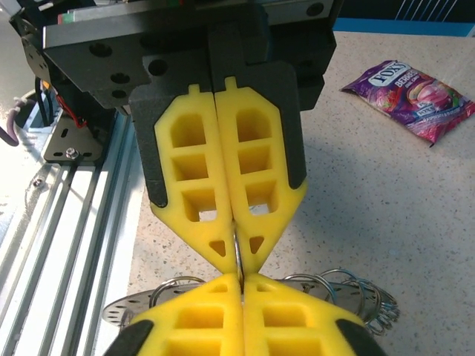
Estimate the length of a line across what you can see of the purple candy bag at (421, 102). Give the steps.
Physical span ≈ 16.0 cm
Endpoints: (367, 71), (457, 124)
Apparent span = √((457 − 367)² + (124 − 71)²) = 104 px
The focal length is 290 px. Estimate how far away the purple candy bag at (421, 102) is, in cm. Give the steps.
Distance from the camera = focal length × physical span / apparent span = 290 × 16.0 / 104 = 44.6 cm
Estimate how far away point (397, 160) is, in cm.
39.4
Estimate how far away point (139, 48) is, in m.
0.095
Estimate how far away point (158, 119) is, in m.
0.091
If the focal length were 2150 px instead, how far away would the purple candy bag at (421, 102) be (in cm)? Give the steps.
Distance from the camera = focal length × physical span / apparent span = 2150 × 16.0 / 104 = 330.8 cm
